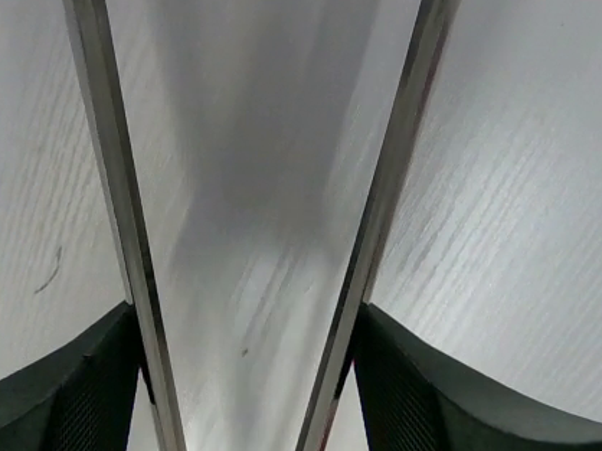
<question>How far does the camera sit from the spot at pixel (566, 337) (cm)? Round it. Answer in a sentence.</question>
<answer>The distance from the camera to the spot at pixel (566, 337) is 17 centimeters.</answer>
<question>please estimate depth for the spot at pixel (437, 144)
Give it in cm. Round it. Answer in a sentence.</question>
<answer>Relative to the camera, the spot at pixel (437, 144) sits at a depth of 15 centimeters.</answer>
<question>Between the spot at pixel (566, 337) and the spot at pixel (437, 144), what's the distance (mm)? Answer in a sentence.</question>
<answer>Taking depth into account, the spot at pixel (566, 337) and the spot at pixel (437, 144) are 75 millimeters apart.</answer>
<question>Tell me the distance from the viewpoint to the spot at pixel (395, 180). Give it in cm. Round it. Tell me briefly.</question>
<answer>The depth of the spot at pixel (395, 180) is 15 centimeters.</answer>
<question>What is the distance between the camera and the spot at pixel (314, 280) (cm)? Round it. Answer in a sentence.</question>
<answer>Seen from the camera, the spot at pixel (314, 280) lies at a depth of 16 centimeters.</answer>
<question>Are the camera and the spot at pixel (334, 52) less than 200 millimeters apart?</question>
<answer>yes</answer>
